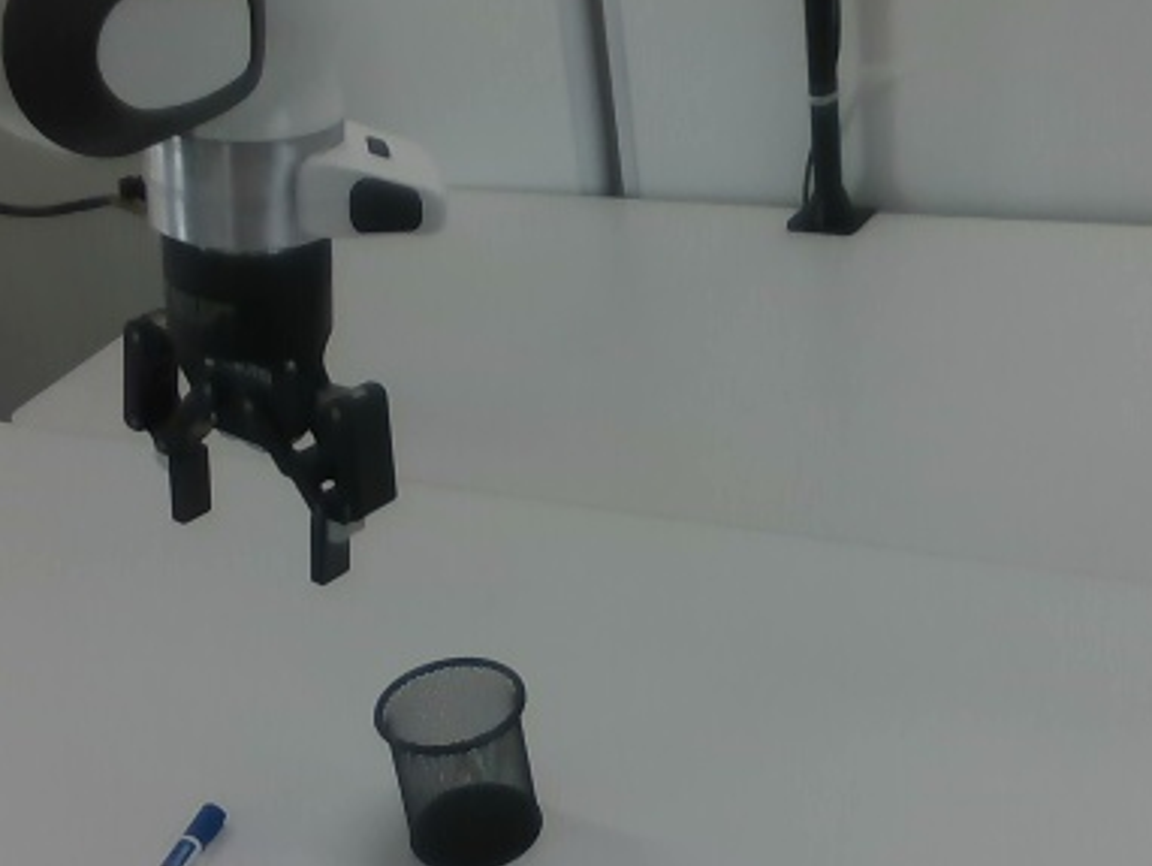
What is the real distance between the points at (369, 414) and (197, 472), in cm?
13.1
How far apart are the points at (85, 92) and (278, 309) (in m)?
0.157
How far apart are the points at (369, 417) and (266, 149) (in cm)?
13.0
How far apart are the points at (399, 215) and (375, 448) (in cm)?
10.6
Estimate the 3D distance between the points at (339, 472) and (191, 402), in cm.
8.7
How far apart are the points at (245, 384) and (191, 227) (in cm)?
9.1
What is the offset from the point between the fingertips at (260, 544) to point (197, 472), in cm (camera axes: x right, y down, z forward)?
-3.3, -3.6, 0.9
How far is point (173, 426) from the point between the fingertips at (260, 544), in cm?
7.1
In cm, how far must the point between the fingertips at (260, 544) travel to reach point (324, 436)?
7.5
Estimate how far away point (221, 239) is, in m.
0.775
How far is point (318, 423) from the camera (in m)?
0.861
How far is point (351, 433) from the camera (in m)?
0.817
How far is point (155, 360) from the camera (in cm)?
87.5
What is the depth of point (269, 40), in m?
0.734
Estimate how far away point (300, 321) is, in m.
0.813
